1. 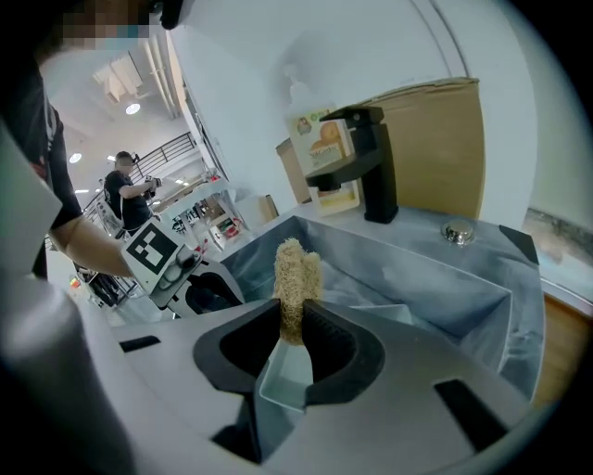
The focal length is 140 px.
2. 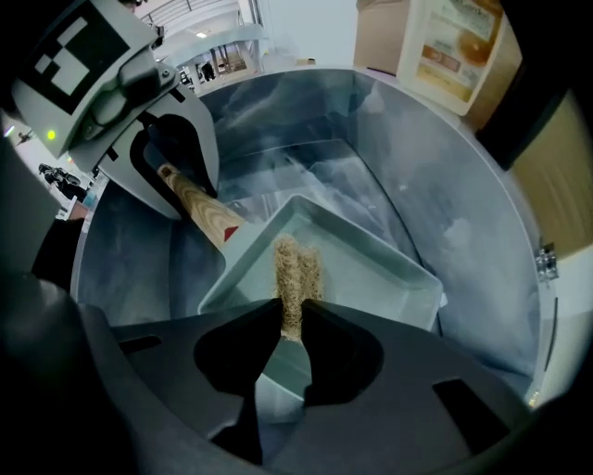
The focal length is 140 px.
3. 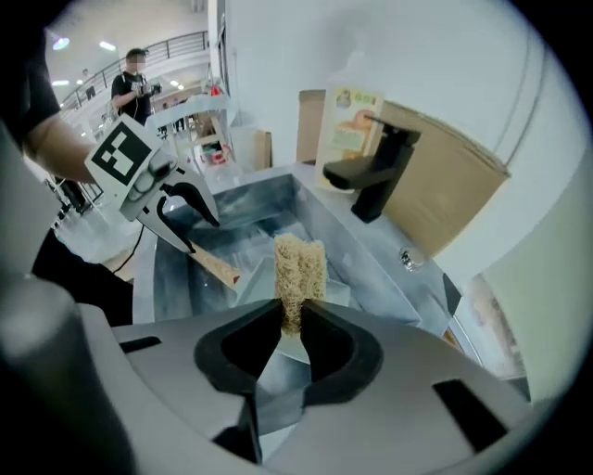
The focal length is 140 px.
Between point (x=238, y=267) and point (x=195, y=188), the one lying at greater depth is point (x=238, y=267).
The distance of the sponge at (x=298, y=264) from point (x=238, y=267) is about 252 mm.
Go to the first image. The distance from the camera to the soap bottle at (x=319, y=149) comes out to 224 mm.
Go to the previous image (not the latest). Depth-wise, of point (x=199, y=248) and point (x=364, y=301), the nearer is point (x=364, y=301).
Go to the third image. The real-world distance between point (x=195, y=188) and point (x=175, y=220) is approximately 179 mm.
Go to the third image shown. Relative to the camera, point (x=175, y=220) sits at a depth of 278 mm.
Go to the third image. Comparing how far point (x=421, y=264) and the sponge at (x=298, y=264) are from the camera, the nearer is the sponge at (x=298, y=264).
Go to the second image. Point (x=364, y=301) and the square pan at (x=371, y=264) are 42 mm apart.
